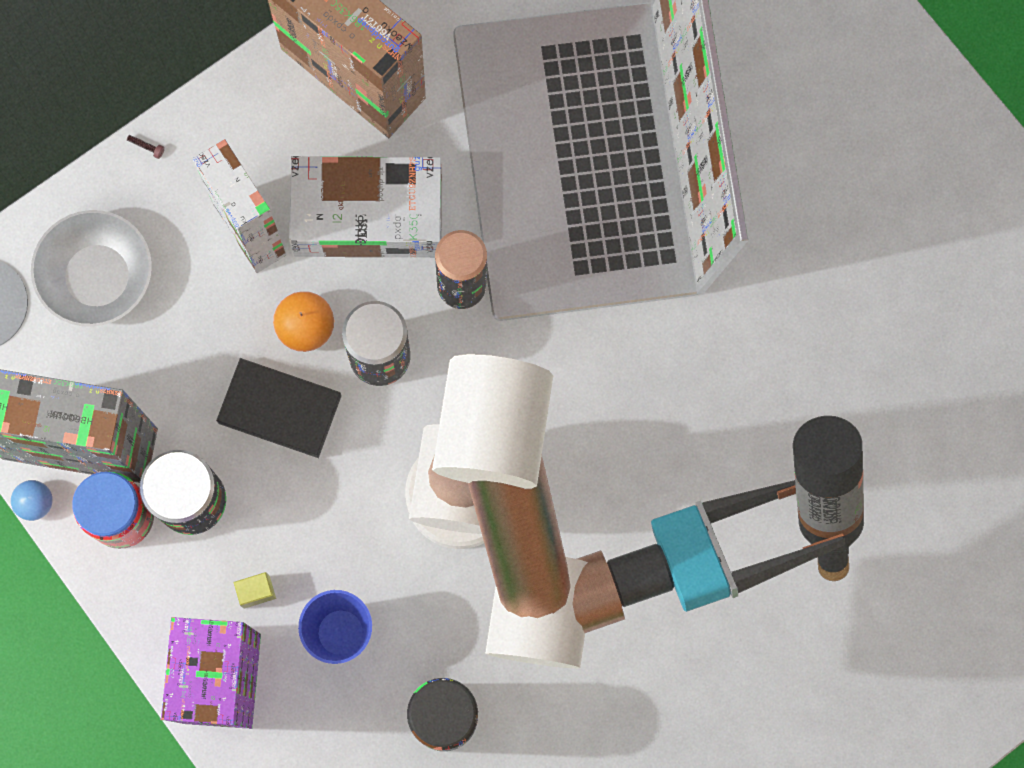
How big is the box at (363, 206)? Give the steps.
Real size: about 15.9 cm
Edges: (290, 206), (441, 207)
Size in pixels = sqrt((441 - 290)^2 + (207 - 206)^2) = 151 px
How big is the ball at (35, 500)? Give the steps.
Real size: about 4.1 cm
Edges: (11, 500), (52, 500)
Size in pixels = 52 - 11 = 41 px
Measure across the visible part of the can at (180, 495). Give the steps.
Real size: about 7.1 cm
Edges: (158, 518), (209, 467)
Size in pixels = sqrt((209 - 158)^2 + (518 - 467)^2) = 72 px
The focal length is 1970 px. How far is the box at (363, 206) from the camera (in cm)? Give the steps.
Distance from the camera = focal length * real size / size in pixels = 1970 * 15.9 / 151 = 207.4 cm
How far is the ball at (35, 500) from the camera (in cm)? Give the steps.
Distance from the camera = focal length * real size / size in pixels = 1970 * 4.1 / 41 = 197.0 cm
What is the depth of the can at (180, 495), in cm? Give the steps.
Distance from the camera = focal length * real size / size in pixels = 1970 * 7.1 / 72 = 194.3 cm
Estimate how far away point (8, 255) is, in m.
2.132
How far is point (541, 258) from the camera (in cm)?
213.2
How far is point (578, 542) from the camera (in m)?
2.084
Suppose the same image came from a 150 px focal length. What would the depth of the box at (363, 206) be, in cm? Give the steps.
Distance from the camera = focal length * real size / size in pixels = 150 * 15.9 / 151 = 15.8 cm
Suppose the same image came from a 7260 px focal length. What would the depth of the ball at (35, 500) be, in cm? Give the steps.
Distance from the camera = focal length * real size / size in pixels = 7260 * 4.1 / 41 = 726.0 cm
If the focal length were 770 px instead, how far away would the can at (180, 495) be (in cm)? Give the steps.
Distance from the camera = focal length * real size / size in pixels = 770 * 7.1 / 72 = 75.9 cm
